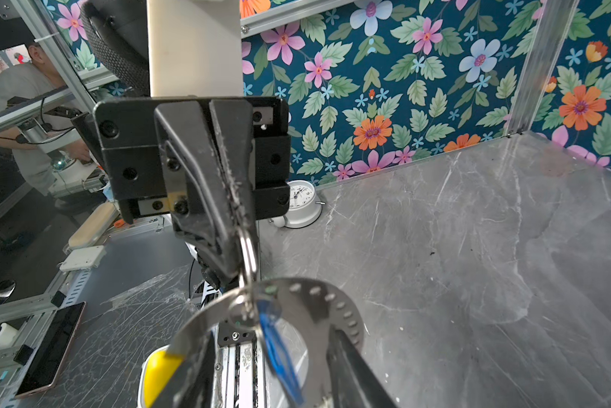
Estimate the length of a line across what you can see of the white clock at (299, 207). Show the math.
True size ≈ 11.4 cm
Endpoints: (290, 228), (311, 183)
Size in pixels = √((311 - 290)² + (228 - 183)²) = 50 px
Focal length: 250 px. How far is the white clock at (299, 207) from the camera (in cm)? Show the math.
Depth = focal length · true size / size in pixels = 250 · 11.4 / 50 = 57.0 cm
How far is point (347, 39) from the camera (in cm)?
56.4
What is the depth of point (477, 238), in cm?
46.9
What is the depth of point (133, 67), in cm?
17.2
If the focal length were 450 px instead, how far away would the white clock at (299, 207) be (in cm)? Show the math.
Depth = focal length · true size / size in pixels = 450 · 11.4 / 50 = 102.6 cm
